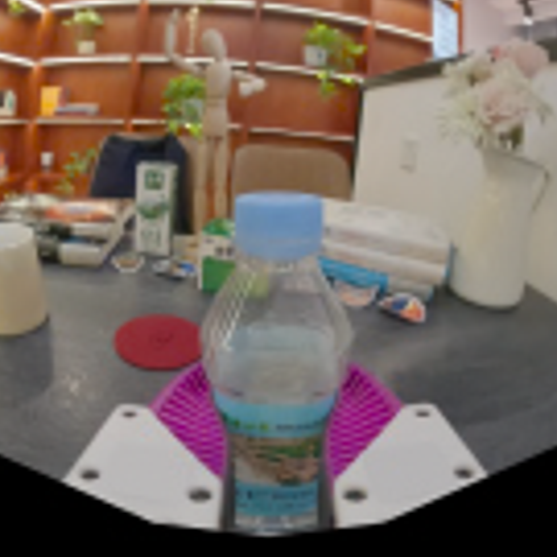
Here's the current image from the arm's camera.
Point x=542, y=373 nearer to the lens than the blue cap?

no

Please identify which of point x=88, y=398 and point x=167, y=138 is nearest the camera.

point x=88, y=398

Tell me: point x=361, y=228 or point x=47, y=187, which is nearer the camera?

point x=361, y=228

